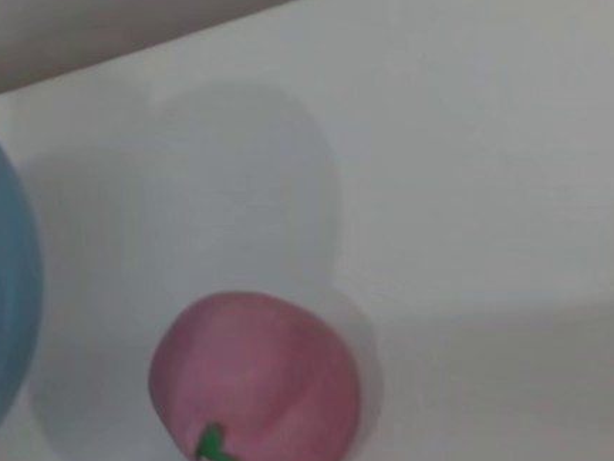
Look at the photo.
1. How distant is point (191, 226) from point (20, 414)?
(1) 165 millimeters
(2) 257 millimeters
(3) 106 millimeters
(3) 106 millimeters
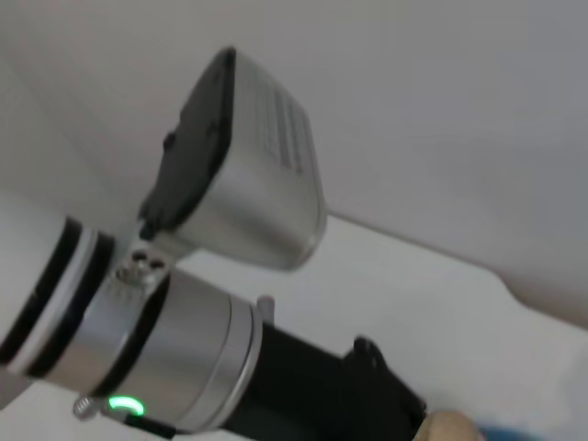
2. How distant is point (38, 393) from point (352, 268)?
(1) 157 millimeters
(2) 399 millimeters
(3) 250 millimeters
(2) 399 millimeters
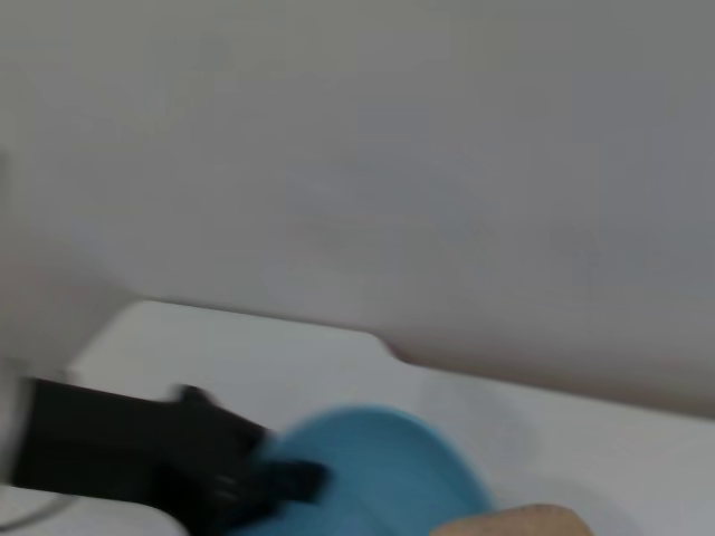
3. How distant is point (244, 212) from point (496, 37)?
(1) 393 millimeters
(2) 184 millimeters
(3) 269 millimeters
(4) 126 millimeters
(3) 269 millimeters
